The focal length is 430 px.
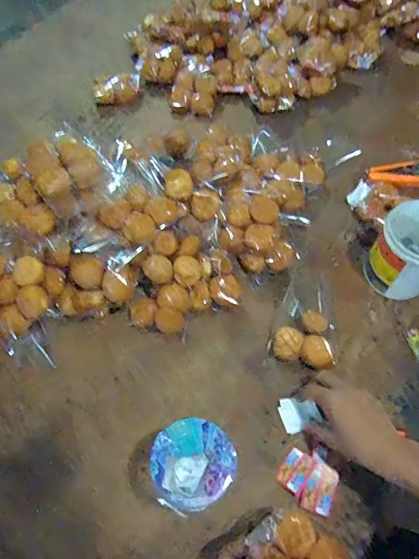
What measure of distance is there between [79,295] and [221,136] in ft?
1.54

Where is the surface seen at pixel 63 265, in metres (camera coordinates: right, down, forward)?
(-0.223, -0.021, 0.651)

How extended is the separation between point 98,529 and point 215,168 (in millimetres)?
603

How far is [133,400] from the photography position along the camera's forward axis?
25.35 inches

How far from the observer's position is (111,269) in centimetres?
64.7

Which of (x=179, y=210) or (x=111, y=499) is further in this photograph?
(x=179, y=210)

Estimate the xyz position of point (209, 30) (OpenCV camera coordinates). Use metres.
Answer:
(0.001, -0.584, 1.006)

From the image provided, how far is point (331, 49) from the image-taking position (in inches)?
39.34

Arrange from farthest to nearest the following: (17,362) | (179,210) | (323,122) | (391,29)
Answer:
1. (391,29)
2. (323,122)
3. (179,210)
4. (17,362)

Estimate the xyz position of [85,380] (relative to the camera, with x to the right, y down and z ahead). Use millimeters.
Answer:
(-189, 154, 651)

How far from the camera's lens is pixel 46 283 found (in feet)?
2.09

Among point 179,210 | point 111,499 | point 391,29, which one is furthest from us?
point 391,29

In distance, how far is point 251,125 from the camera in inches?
37.13

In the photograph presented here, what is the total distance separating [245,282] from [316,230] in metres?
0.17

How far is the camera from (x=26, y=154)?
84.1 centimetres

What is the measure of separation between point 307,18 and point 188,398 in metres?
0.91

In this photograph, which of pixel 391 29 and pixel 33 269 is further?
pixel 391 29

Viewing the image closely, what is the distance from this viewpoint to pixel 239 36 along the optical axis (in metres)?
1.06

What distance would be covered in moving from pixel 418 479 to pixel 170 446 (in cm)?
26.9

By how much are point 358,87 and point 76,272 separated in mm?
765

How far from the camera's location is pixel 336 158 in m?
0.85

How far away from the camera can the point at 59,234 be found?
639 mm

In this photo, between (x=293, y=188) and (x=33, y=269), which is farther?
(x=293, y=188)
